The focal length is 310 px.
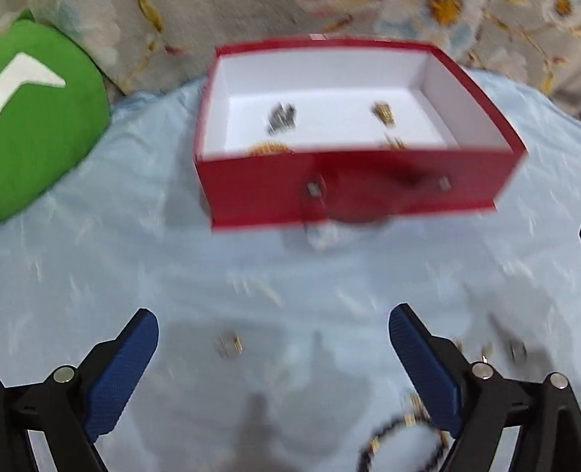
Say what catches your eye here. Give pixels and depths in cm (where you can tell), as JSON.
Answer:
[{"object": "small gold earring", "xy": [230, 343], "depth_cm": 22.5}, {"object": "light blue sheet", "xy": [221, 257], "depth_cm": 27.8}, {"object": "black bead bracelet", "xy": [401, 455]}]

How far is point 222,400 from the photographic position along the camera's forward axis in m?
0.197

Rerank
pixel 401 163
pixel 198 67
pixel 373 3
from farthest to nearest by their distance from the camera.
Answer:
pixel 198 67 → pixel 373 3 → pixel 401 163

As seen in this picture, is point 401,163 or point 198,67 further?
point 198,67

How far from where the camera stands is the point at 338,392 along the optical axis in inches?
7.92

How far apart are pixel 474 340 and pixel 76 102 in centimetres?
56.6

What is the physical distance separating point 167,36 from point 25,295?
41.1 cm

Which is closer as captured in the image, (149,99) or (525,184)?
(525,184)

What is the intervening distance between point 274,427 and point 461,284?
0.202 meters

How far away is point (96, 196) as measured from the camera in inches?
12.80

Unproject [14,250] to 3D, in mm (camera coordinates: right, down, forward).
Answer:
(-347, 24, 273)

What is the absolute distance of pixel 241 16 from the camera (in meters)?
0.378

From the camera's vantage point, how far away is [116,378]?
0.246 ft

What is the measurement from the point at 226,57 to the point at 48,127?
0.276m

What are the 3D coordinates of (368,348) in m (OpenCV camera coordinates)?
(0.061, 0.087, 0.222)

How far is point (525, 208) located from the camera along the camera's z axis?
0.315 meters

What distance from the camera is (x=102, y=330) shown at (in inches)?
8.83

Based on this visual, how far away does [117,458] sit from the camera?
158 mm
